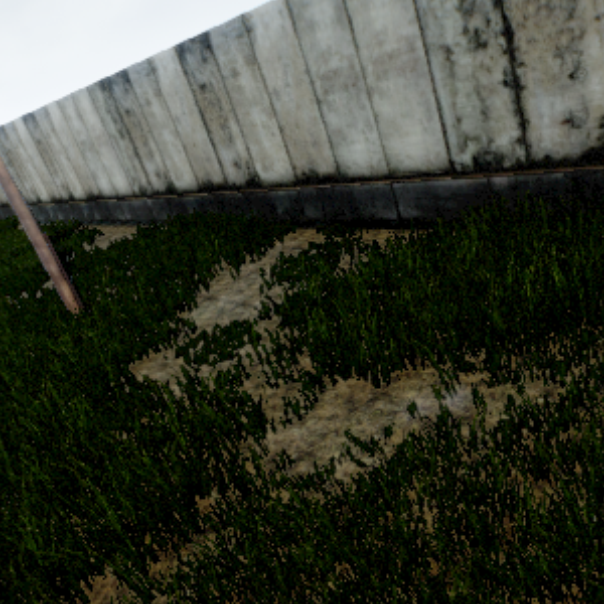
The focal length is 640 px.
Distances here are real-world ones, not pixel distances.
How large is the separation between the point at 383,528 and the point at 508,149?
5.86 meters

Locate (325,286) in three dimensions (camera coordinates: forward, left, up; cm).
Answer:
(820, -30, 17)

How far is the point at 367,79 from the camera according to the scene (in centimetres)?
967

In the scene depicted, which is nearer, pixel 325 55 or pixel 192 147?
pixel 325 55

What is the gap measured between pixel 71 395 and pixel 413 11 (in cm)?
656

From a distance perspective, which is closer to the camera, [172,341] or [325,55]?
[172,341]

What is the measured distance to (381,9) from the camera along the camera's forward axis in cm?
891

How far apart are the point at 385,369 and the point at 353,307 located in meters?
1.20

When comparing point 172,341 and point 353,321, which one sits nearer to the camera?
point 353,321

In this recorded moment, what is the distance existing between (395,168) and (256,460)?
5.92 metres

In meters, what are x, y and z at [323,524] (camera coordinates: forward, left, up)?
(4.50, -0.16, -1.60)

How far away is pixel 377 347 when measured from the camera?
6.45 metres

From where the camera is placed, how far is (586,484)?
12.4 feet

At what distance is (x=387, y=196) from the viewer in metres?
10.4

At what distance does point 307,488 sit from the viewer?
16.8 feet

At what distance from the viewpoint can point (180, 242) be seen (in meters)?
13.6

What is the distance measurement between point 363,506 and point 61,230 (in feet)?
62.2

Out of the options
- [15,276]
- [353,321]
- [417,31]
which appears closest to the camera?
[353,321]

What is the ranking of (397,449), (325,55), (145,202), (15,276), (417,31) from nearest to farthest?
(397,449)
(417,31)
(325,55)
(15,276)
(145,202)

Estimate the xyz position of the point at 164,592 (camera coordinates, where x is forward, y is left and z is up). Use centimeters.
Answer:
(456, 100, -212)

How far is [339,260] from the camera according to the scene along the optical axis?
394 inches

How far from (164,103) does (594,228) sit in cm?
1033

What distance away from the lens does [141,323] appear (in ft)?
32.3
